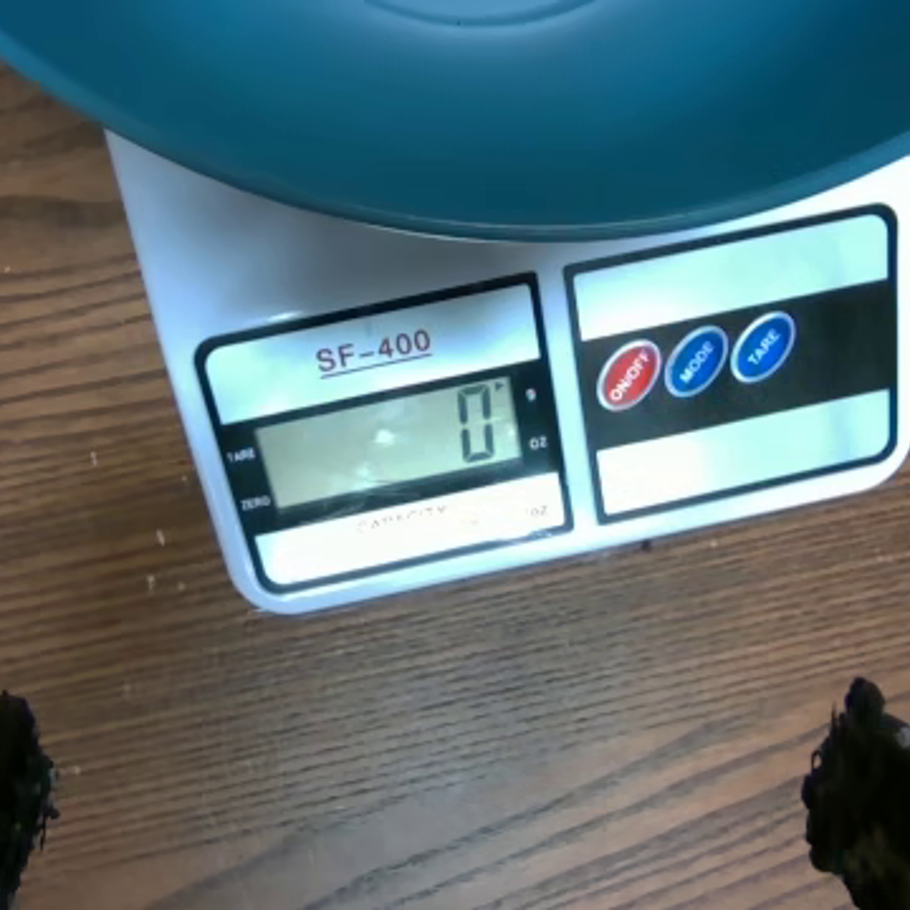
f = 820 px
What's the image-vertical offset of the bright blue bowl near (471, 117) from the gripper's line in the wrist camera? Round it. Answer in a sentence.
The end-effector-frame vertical offset from the gripper line to the bright blue bowl near (471, 117) comes out to 6 centimeters up.
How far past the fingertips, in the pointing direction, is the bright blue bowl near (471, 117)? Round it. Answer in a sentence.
Only counting the approach direction, the bright blue bowl near (471, 117) is forward of the fingertip plane by 6 centimeters.
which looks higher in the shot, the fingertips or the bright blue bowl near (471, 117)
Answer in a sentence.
In the shot, the bright blue bowl near (471, 117) appears higher than the fingertips.
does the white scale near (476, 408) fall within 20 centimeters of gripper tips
Yes
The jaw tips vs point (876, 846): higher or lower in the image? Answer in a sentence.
In the image, the jaw tips appear higher than point (876, 846).
